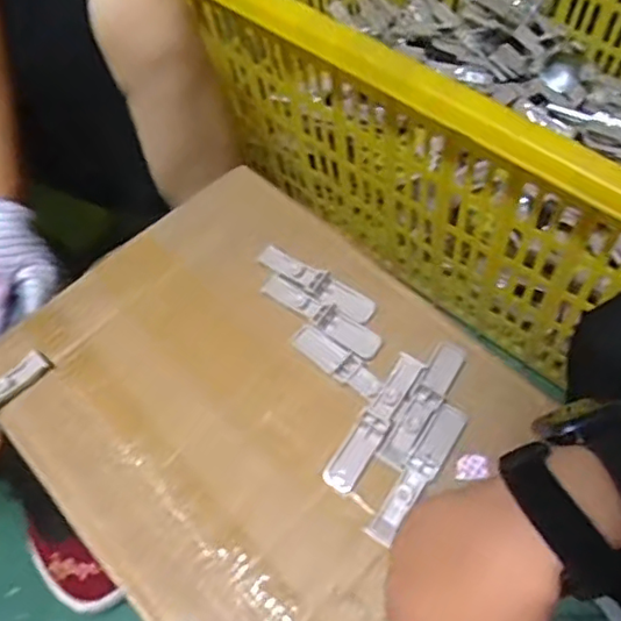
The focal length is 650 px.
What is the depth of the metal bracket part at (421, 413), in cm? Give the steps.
Edge pixels: (457, 347), (387, 462)
Physical size ~ 9.0 cm
Size in pixels = sqrt((457 - 387)**2 + (462 - 347)**2) = 135 px
Depth = focal length * physical size / size in pixels = 650 * 9.0 / 135 = 43.3 cm
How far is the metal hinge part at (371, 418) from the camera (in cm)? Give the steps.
Edge pixels: (412, 357), (332, 490)
Physical size ~ 10.2 cm
Size in pixels = sqrt((412 - 332)**2 + (490 - 357)**2) = 155 px
Depth = focal length * physical size / size in pixels = 650 * 10.2 / 155 = 42.8 cm
